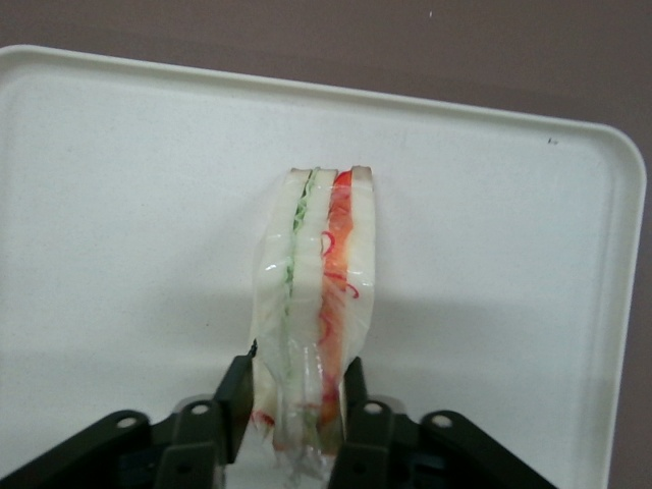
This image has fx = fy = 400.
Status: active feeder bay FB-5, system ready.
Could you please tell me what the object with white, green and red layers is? It is a sandwich in clear plastic wrapping.
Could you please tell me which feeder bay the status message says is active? The active feeder bay is FB-5.
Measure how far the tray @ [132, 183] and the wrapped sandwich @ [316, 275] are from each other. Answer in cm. 13.1 centimetres
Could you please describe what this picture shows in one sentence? A sandwich in clear wrapping is on a white tray with rounded corners, with two black gripper fingers at its lower end and a brownish surface beyond the tray.
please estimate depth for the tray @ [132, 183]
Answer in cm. 21.6 centimetres
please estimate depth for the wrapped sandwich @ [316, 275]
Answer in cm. 15.0 centimetres
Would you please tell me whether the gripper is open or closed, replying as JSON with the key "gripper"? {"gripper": "open"}
